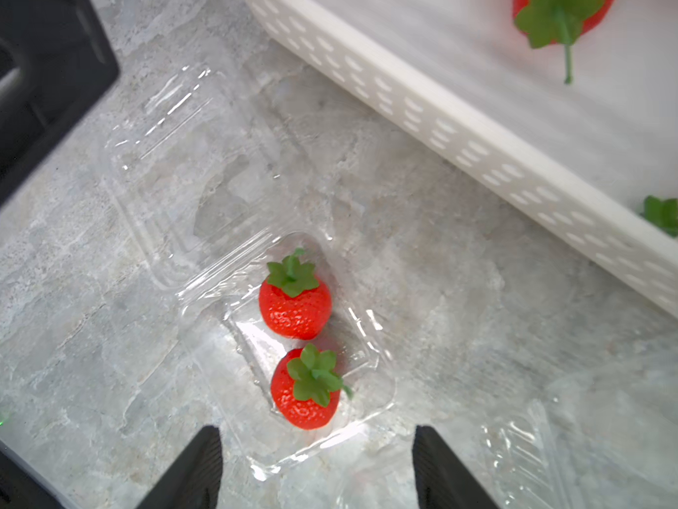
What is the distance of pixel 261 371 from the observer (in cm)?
21.1

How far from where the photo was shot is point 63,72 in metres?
0.056

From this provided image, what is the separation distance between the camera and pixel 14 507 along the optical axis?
23.8 cm

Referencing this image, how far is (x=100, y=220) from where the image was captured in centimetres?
22.4

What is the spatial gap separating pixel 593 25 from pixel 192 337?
26.8 centimetres

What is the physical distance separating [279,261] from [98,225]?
0.135 metres

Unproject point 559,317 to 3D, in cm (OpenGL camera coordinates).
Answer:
(11.7, -3.1, -18.3)

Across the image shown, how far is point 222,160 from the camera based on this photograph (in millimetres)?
208

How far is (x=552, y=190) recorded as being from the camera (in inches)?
4.56

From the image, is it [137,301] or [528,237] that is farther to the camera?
[137,301]

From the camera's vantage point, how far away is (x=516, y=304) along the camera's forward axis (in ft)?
0.609

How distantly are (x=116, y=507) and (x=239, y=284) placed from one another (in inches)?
7.27

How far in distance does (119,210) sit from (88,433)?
0.156 metres

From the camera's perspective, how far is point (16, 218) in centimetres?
23.5

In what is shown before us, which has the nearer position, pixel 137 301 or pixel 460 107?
pixel 460 107

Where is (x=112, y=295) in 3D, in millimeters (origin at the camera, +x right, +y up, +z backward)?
(-160, -27, -225)

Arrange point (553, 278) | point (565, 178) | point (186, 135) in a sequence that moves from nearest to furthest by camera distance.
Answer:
1. point (565, 178)
2. point (553, 278)
3. point (186, 135)
